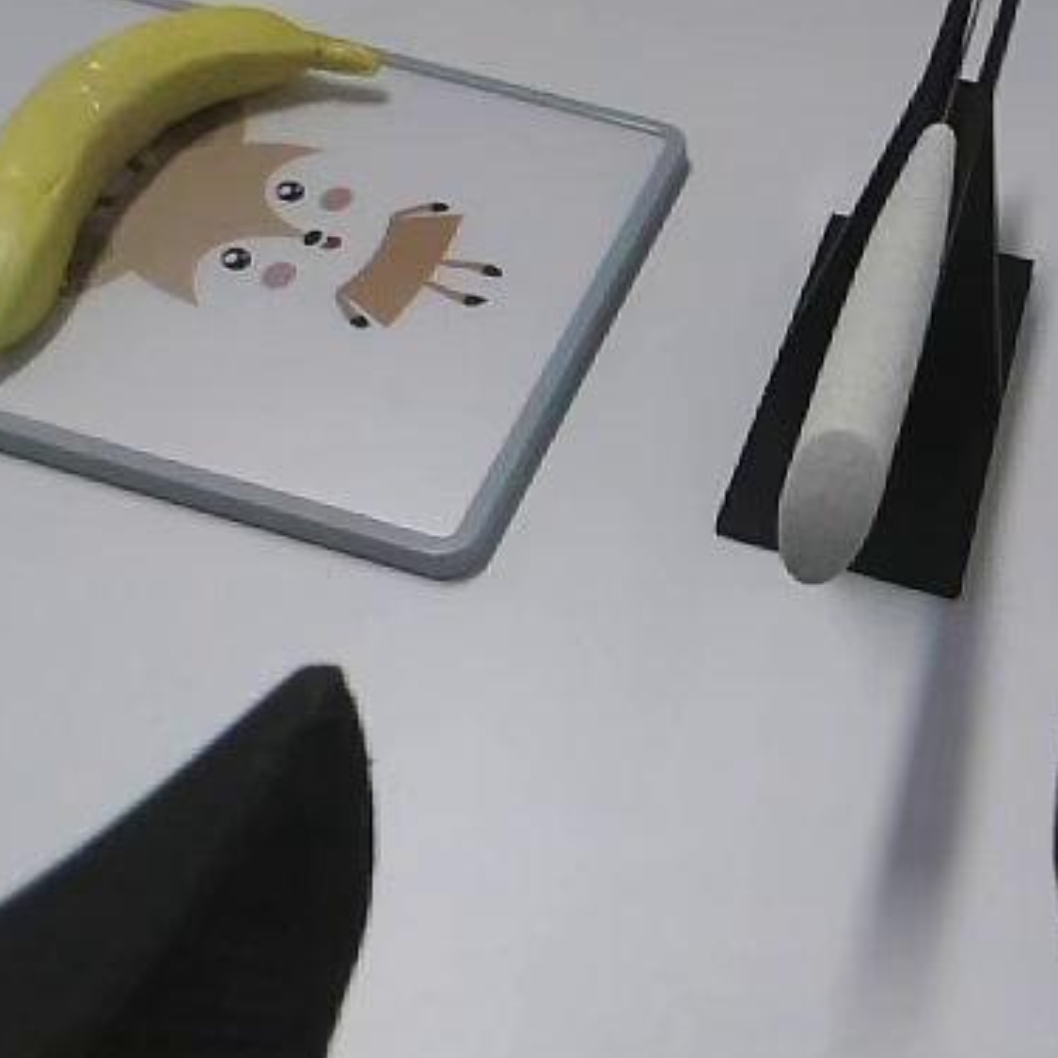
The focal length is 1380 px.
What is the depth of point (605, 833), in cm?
36.2
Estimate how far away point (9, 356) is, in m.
0.44
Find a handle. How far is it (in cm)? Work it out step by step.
Pixel: (836, 475)
Edges: (833, 340), (916, 367)
Size in pixels = sqrt((916 - 833)^2 + (367 - 340)^2) = 87 px
True size ≈ 1.8 cm
Depth = focal length * true size / size in pixels = 1380 * 1.8 / 87 = 28.6 cm
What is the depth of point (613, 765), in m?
0.37
